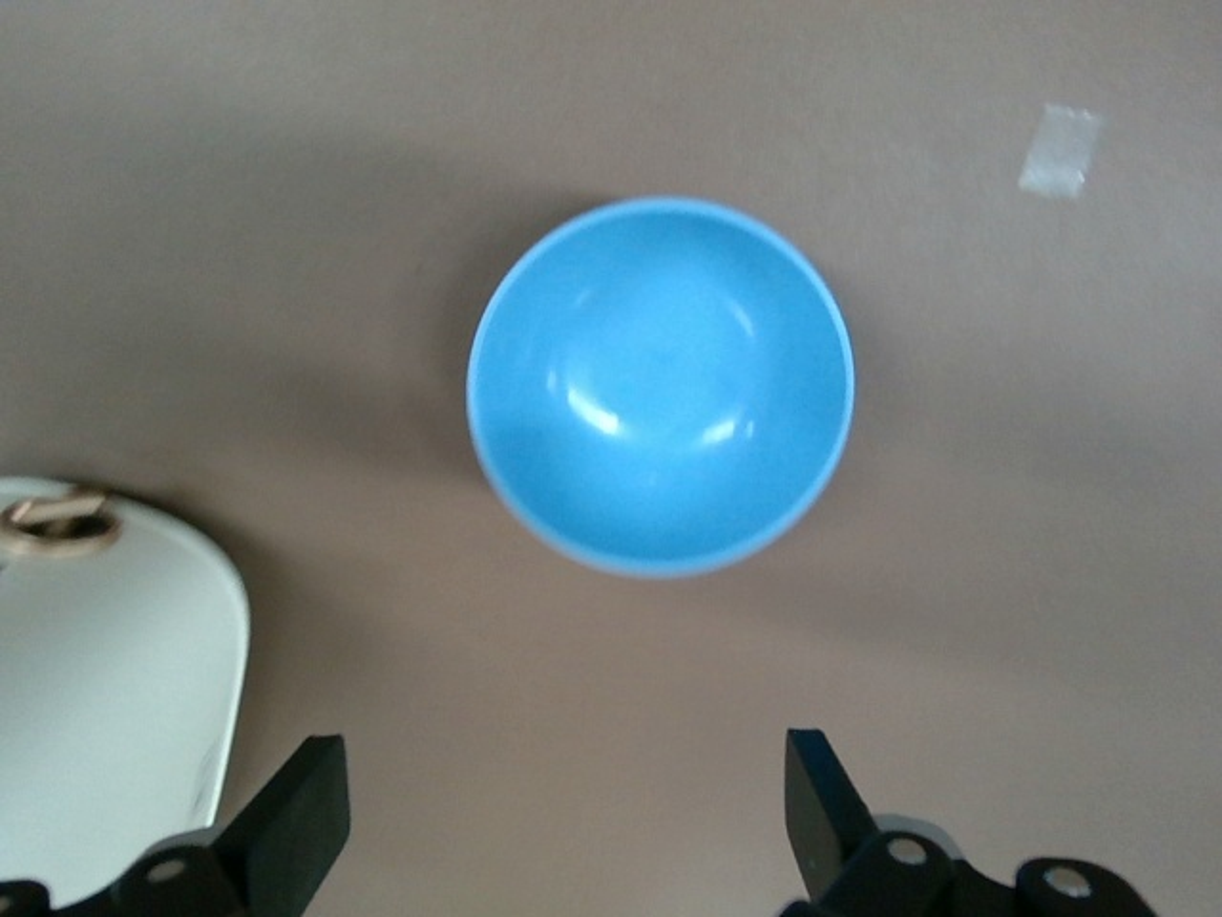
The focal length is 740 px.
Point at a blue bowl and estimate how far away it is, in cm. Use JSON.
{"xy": [659, 373], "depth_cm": 30.5}
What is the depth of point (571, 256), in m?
0.26
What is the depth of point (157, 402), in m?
0.31
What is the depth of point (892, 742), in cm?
37.9
